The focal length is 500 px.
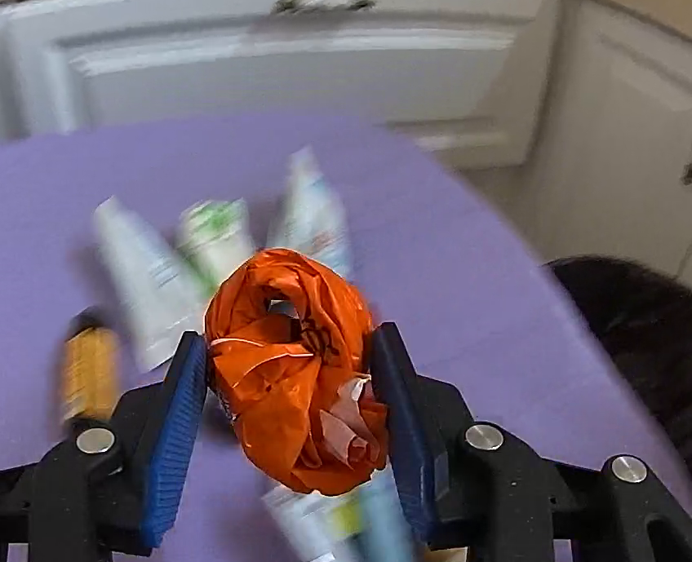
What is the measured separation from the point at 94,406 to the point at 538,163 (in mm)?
841

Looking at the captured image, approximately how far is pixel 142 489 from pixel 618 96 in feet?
2.52

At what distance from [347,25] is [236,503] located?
0.57 meters

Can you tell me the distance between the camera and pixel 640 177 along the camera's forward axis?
62.5 cm

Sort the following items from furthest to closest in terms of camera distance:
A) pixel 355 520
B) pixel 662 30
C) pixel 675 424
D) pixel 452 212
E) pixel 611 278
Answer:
pixel 662 30 > pixel 611 278 > pixel 675 424 > pixel 452 212 > pixel 355 520

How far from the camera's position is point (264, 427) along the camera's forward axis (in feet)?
0.32

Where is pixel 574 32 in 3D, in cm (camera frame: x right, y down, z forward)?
(37.6, -37.8, 66.5)

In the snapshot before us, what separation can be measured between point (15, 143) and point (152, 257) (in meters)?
0.25

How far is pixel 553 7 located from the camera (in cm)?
63.7

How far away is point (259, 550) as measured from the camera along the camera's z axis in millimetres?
165

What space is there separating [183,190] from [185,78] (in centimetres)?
29.4

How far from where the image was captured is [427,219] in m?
0.33

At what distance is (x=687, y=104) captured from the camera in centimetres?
51.0

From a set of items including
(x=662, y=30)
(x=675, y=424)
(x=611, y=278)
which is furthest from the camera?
(x=662, y=30)

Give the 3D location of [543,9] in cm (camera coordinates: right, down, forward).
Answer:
(31.2, -39.6, 63.4)

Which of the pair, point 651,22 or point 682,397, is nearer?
point 682,397

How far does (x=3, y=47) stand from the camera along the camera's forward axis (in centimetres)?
46.6

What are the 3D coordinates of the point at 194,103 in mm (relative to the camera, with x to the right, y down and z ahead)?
(-188, -220, 577)

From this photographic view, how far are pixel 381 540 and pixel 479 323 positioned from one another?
0.13m

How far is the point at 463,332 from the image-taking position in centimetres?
25.2

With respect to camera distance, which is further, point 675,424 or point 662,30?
point 662,30

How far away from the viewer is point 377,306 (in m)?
0.26

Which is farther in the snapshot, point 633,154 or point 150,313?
point 633,154
